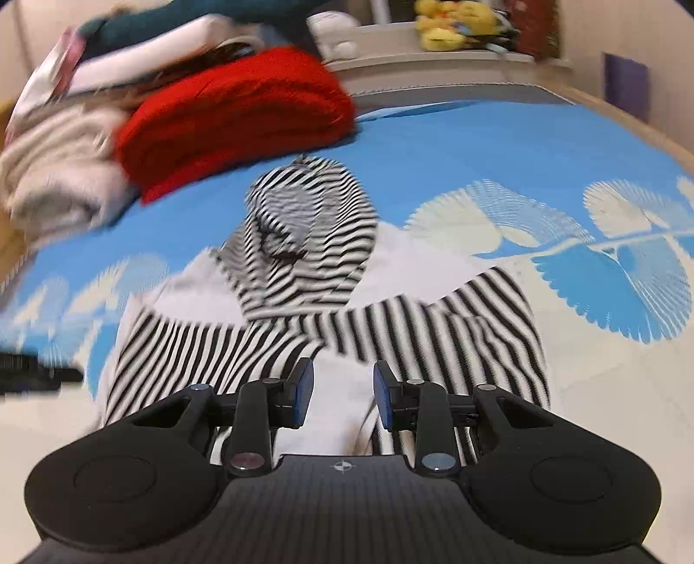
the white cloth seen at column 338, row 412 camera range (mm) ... 245
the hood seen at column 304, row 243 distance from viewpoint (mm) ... 398
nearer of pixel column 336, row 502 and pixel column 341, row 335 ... pixel column 336, row 502
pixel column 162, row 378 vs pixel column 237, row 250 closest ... pixel column 162, row 378
